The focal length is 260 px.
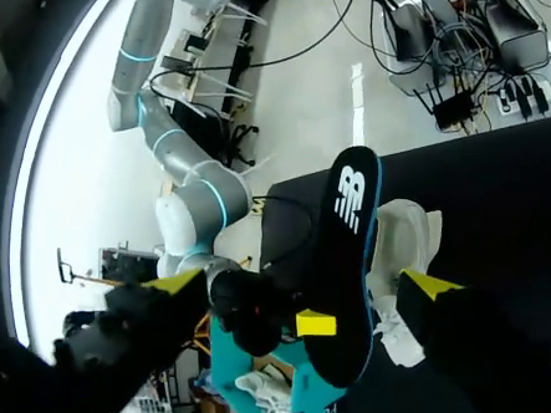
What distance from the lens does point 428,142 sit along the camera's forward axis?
103.9cm

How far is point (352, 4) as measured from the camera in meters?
1.760

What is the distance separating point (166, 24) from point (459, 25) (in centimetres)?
106.1

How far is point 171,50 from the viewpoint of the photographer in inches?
124.89

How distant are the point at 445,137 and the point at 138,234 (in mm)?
3174

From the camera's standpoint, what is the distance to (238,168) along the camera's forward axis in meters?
2.989

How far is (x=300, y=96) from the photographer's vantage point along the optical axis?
2206 millimetres

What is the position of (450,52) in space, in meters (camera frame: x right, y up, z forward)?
(0.825, 0.718, 0.876)

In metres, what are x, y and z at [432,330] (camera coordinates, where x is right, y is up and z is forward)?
(0.050, -0.042, 0.068)

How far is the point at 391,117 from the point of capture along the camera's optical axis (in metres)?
1.364

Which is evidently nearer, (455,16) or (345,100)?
(455,16)

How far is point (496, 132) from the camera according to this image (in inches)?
11.81

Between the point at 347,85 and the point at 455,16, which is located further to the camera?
the point at 347,85

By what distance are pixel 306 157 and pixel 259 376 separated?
1.648 meters

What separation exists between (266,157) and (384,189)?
6.879 feet

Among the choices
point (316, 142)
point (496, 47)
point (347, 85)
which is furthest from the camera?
point (316, 142)

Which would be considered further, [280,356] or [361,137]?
[361,137]

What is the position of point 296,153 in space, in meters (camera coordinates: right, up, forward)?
(0.172, 0.434, 2.119)

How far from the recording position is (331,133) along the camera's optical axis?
70.77 inches

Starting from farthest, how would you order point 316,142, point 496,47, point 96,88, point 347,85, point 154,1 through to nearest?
point 96,88 > point 316,142 > point 347,85 > point 496,47 > point 154,1

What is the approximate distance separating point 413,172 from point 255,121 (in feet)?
8.701

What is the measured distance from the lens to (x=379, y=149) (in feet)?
4.616

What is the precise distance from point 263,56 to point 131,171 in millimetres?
2277
